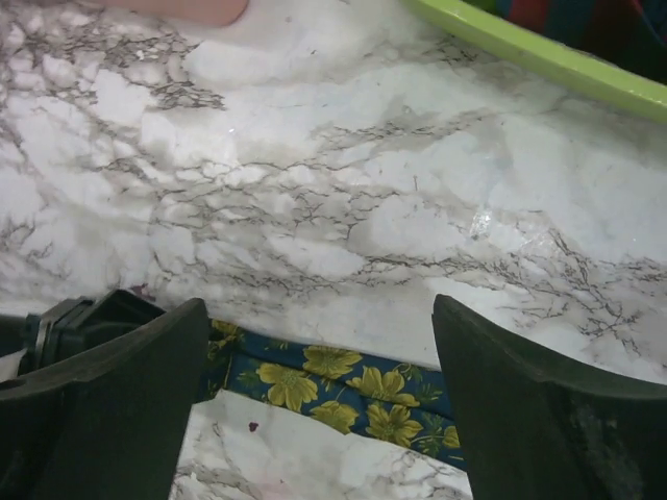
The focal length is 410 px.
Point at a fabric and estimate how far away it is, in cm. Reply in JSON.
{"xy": [365, 395], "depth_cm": 30.0}
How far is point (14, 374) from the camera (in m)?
0.201
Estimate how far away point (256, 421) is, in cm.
33.2
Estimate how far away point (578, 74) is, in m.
0.197
